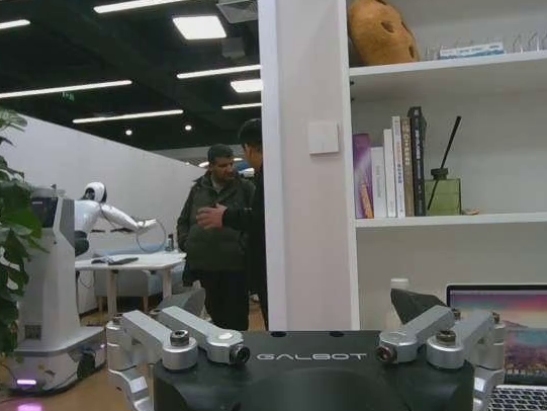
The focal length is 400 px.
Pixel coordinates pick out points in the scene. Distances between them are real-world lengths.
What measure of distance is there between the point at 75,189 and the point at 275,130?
3.91m

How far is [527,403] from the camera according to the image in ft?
2.27

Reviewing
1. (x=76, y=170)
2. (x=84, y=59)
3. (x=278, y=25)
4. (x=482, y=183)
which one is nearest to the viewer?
(x=482, y=183)

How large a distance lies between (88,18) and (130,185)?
6.818ft

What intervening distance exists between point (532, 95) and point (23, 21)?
17.752 ft

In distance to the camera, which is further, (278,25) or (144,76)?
(144,76)

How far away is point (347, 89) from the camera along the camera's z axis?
2.946 ft

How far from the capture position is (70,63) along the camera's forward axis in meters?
6.51

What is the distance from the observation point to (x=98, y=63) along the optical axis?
6.44 m

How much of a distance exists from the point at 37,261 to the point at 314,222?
2171 millimetres

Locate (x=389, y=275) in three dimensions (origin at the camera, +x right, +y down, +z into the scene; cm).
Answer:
(32.6, 19.7, 110.7)

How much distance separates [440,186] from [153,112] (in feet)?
21.35

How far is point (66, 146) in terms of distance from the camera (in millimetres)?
4375

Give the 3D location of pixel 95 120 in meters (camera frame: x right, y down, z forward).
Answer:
(-2.910, -1.382, 6.506)

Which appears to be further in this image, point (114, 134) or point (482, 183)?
point (114, 134)

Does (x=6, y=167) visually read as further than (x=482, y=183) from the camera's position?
Yes

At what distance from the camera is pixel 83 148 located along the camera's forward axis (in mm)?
4618

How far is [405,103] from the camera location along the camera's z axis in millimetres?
1103

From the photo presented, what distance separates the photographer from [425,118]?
1.08 metres

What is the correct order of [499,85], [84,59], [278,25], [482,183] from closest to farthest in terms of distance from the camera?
[499,85] < [482,183] < [278,25] < [84,59]

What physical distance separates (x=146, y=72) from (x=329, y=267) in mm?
5962

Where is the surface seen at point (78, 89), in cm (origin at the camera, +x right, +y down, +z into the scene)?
(-340.9, -202.4, 694.2)

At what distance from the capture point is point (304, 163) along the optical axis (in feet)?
3.83
